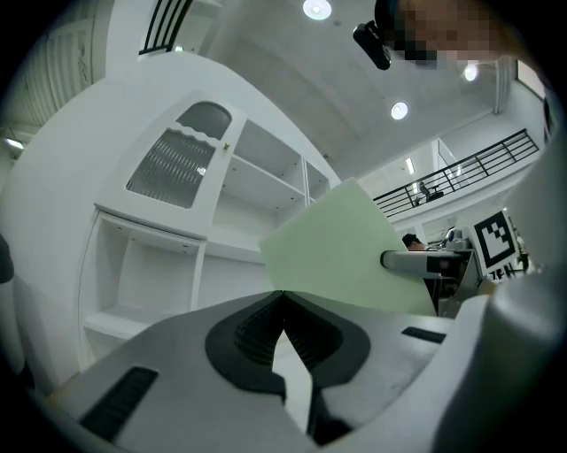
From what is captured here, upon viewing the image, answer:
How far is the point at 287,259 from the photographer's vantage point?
0.764ft

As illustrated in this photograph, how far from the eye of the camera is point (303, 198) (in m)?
0.658

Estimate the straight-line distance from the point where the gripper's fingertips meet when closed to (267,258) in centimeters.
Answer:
14.5

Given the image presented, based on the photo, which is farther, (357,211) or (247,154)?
(247,154)

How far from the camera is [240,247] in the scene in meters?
0.371

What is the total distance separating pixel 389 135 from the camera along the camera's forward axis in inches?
144.38

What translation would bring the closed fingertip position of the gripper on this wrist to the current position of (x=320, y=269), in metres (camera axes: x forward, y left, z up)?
(0.095, -0.052, -0.016)

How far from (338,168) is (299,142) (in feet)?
14.678

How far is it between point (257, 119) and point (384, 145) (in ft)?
17.353

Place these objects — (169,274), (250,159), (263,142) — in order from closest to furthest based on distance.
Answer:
(169,274), (263,142), (250,159)

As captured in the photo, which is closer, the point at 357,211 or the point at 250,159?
the point at 357,211

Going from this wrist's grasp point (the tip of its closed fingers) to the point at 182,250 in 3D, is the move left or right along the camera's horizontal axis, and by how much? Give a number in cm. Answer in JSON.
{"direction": "left", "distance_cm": 33.4}

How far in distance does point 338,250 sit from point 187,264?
0.520m

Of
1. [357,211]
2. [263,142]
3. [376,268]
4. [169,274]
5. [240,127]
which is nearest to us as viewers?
[376,268]

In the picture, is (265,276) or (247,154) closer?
(265,276)

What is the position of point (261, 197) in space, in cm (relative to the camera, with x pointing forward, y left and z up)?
(67.4, 11.0, 14.7)

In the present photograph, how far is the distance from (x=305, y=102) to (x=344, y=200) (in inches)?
199.29

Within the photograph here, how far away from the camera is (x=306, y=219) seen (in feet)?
0.768

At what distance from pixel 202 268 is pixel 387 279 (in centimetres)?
57.2

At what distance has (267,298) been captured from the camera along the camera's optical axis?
0.313 feet

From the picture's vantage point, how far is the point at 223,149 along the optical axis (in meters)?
0.404

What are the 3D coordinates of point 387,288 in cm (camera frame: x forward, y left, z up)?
(15.4, -15.1, -9.1)

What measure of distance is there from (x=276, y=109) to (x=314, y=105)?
130.47 inches

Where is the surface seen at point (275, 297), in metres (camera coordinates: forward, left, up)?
(0.097, 0.006, -0.056)

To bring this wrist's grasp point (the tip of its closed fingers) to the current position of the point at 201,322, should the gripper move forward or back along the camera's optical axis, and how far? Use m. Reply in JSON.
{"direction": "back", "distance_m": 0.054}

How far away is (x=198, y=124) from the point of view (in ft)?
1.203

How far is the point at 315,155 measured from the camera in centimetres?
162.0
